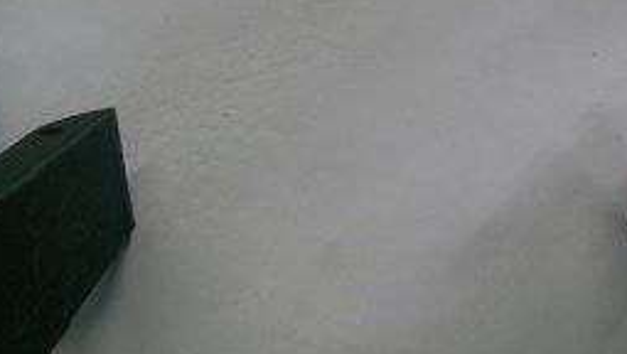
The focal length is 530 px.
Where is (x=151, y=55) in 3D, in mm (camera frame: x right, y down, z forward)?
(-33, -25, 110)

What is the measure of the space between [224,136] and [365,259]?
0.116ft

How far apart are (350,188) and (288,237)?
14 mm

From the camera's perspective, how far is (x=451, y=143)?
0.102 metres

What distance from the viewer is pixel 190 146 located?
103 millimetres

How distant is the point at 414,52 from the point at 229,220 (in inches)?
2.01

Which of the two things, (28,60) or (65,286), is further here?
(28,60)

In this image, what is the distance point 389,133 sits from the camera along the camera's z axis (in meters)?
0.103

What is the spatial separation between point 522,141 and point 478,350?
4.1 cm

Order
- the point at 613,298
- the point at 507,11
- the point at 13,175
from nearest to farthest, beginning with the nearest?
1. the point at 13,175
2. the point at 613,298
3. the point at 507,11

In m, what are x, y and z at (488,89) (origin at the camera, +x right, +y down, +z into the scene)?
(0.036, -0.018, 0.107)

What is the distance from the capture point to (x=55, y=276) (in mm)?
70

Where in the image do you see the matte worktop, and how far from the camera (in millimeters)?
(379, 38), 112 millimeters

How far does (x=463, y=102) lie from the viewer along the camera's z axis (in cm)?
10.5

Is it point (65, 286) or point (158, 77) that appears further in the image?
point (158, 77)

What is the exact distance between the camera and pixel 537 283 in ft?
0.301

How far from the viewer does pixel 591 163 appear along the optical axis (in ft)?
0.328

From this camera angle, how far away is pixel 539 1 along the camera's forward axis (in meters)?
0.115
